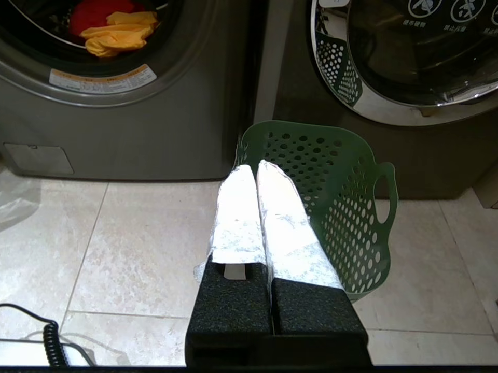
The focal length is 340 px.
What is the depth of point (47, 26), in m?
0.808
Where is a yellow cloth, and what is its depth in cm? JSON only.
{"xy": [116, 38], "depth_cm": 76.2}
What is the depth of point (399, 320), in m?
0.811
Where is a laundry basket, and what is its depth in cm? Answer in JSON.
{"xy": [321, 154], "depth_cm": 80.4}
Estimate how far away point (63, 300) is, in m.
0.809
